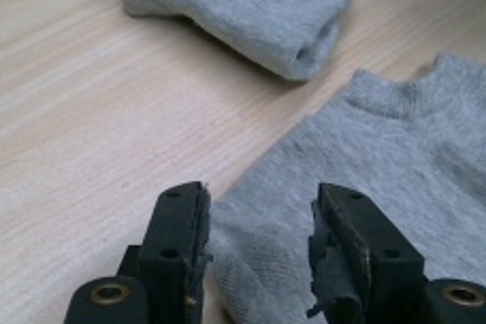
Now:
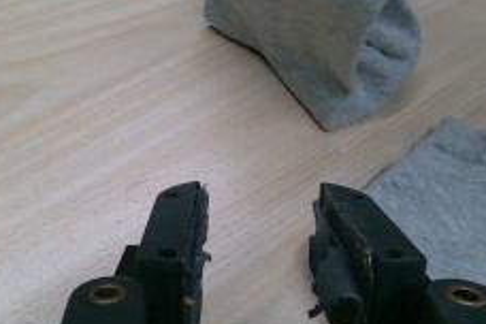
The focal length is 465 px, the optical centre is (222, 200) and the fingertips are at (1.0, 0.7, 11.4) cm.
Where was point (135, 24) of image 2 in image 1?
out of view
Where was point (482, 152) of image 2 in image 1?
[397, 105]
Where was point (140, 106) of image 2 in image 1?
[15, 79]
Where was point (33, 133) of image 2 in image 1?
out of view
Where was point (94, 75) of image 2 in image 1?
out of view
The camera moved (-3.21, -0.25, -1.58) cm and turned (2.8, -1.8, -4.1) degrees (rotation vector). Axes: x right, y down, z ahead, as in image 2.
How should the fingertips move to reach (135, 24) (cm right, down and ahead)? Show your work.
Match in image 1: out of view, so can't triangulate
Depth ≈ 20.6 cm
Right of the camera = (x - centre x) × depth / focal length = (135 - 222) × 20.6 / 465 = -3.9 cm
Down from the camera = (y - centre y) × depth / focal length = (24 - 200) × 20.6 / 465 = -7.8 cm
Offset = (right, down, depth) - fingertips = (-3.9, -7.8, 20.6) - (1.0, 0.7, 11.4) = (-4.9, -8.5, 9.2) cm
Would the fingertips close on that exact spot? no
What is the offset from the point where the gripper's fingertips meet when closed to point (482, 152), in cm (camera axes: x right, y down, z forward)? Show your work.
Match in image 1: (397, 105)
Lens distortion: small
With the camera's turn undone = (397, 105) rotated by (-2.8, 1.8, 4.1) degrees = (418, 141)
Shift in x = 418 - 482 = -64 px
Pixels from centre = 418 - 222 = 196 px
Depth = (focal length × move right - pixels from centre × move ahead) / shift = (465 × (-3.21) - 196 × (-1.58)) / (-64) = (-1492.65 - (-309.68)) / (-64) = -1182.97 / (-64) = 18.5 cm
Right of the camera = (x - centre x) × depth / focal length = (482 - 222) × 18.5 / 465 = 10.3 cm
Down from the camera = (y - centre y) × depth / focal length = (152 - 200) × 18.5 / 465 = -1.9 cm
Offset = (right, down, depth) - fingertips = (10.3, -1.9, 18.5) - (1.0, 0.7, 11.4) = (9.3, -2.6, 7.1) cm
Would the fingertips close on that exact spot? no
